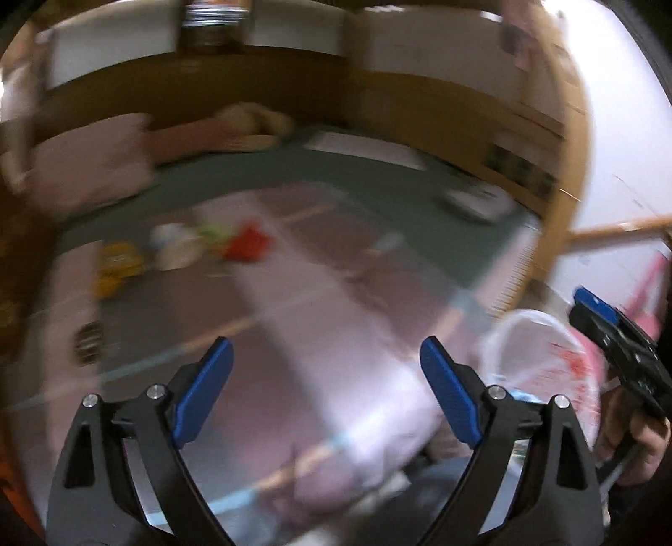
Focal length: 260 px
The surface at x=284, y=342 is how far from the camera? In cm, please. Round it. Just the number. 34
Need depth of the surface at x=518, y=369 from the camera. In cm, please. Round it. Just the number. 34
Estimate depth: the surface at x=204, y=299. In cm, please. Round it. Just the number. 37
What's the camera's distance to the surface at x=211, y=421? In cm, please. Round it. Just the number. 24
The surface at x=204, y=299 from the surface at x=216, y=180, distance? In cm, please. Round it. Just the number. 49
